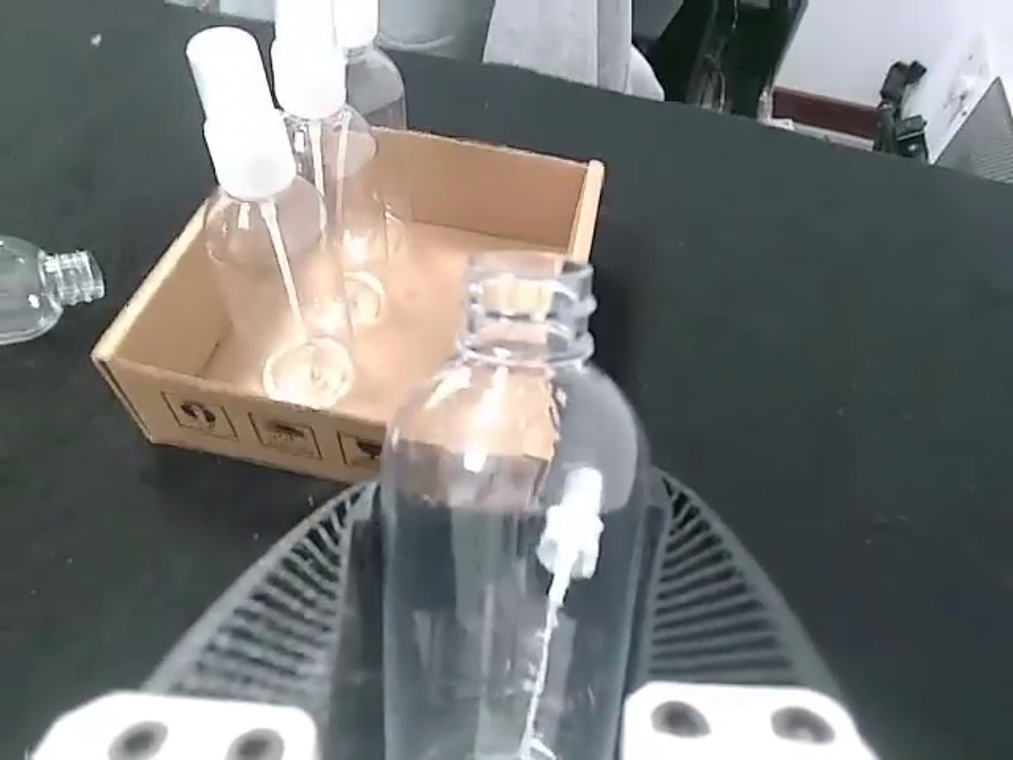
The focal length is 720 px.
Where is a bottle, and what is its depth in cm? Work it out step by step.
Location: (515, 482)
Edge pixels: (382, 506), (646, 506)
Apparent span = 646 - 382 = 264 px
Real span: about 4.0 cm
Distance = focal length * real span / apparent span = 720 * 4.0 / 264 = 10.9 cm
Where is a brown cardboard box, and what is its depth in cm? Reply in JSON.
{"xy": [170, 360], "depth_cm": 26.4}
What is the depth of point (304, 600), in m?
0.094
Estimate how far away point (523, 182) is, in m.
0.317
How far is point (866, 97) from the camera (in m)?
1.311
